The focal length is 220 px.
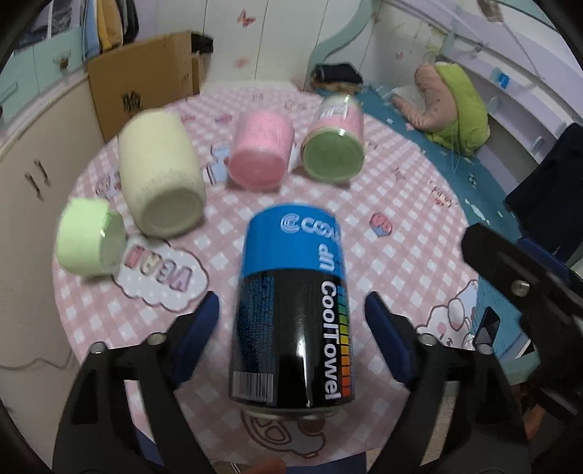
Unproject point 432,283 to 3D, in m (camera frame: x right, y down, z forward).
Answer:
(0.139, 0.049, 0.186)

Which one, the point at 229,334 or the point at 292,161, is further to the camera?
the point at 292,161

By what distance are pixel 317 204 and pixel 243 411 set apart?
0.194m

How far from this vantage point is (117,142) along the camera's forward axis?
25.3cm

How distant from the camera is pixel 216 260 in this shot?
0.562 ft

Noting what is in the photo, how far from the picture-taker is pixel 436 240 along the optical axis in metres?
0.221

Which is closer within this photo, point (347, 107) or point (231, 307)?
point (231, 307)

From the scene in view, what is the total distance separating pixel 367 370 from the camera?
0.135m

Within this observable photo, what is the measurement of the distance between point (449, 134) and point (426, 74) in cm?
45.9

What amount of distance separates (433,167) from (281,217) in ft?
1.119

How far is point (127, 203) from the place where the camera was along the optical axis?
13.7cm

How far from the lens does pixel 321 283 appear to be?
4.14 inches

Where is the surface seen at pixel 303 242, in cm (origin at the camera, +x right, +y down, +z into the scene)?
(0.6, 0.4, 11.6)

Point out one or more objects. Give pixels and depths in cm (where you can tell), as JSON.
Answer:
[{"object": "small green cup", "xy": [89, 243]}, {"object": "pink-and-green can", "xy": [335, 146], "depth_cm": 20.5}, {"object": "pink cup", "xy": [261, 157], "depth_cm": 18.7}, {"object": "cream cup", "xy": [160, 179], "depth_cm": 12.9}]

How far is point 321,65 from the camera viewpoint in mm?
1189

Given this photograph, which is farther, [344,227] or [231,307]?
[344,227]

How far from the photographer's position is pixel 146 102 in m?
0.700

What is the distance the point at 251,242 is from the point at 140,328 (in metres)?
0.111
